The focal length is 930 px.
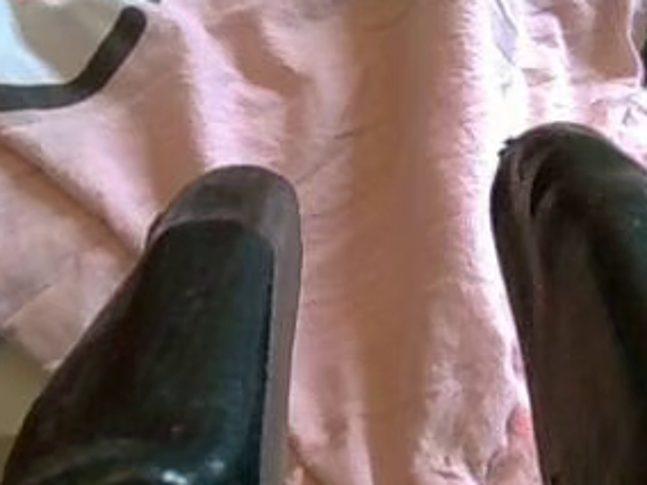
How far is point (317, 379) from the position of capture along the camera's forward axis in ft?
0.99

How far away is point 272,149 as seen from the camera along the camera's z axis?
338 millimetres

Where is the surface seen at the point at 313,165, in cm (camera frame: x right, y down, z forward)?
(-0.4, -2.8, 33.6)

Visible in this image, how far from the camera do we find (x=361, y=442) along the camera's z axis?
0.943 feet

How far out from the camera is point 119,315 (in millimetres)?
73

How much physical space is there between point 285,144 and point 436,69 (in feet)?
0.20

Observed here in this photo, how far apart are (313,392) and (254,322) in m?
0.23

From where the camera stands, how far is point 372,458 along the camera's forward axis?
0.932 feet

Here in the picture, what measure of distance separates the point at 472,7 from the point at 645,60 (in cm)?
8.7

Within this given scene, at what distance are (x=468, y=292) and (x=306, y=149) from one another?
0.09m

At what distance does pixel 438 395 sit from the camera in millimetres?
283

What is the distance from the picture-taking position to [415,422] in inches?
11.12

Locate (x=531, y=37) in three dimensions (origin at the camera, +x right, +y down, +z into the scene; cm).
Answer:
(8.1, -8.0, 35.6)

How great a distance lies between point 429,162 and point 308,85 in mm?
65

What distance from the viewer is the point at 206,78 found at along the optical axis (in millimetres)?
350

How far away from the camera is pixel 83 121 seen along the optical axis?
0.34 metres

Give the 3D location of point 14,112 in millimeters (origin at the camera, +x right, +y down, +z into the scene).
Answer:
(-111, -46, 340)

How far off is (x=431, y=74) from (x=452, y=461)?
13.9cm
